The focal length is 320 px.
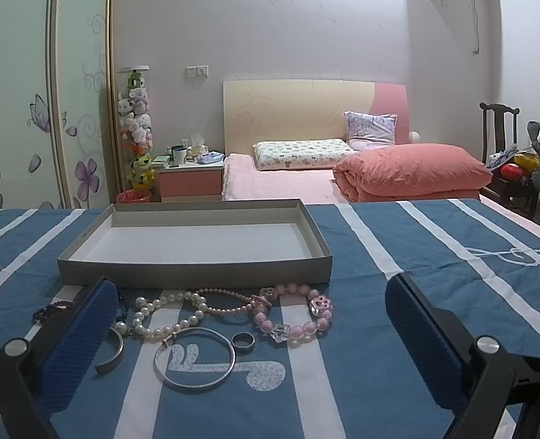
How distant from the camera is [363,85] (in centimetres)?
231.5

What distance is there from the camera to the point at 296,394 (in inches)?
8.79

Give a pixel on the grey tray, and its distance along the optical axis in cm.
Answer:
[197, 269], 34.3 cm

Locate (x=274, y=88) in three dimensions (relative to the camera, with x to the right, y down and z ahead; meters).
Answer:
(0.040, -0.974, 2.269)

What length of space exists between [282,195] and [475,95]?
2.37 meters

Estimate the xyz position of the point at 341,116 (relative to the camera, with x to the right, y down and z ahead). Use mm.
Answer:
(562, -785, 2366)

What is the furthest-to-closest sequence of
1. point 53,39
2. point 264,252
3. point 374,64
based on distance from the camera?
point 374,64 > point 53,39 > point 264,252

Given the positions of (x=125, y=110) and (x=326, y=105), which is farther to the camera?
(x=326, y=105)

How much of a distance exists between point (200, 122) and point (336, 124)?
105.1cm

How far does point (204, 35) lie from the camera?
211.9 cm

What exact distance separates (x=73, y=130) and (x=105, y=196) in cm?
63.5

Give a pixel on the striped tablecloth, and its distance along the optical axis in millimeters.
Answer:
(437,266), 386 millimeters

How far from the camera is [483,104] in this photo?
6.869ft

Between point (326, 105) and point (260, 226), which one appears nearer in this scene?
point (260, 226)

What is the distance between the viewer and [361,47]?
226.0cm

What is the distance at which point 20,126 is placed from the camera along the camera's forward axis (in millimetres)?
1125

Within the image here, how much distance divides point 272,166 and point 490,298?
1780 mm

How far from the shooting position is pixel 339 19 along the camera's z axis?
216.4 centimetres

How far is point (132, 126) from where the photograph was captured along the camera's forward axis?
210.9 cm
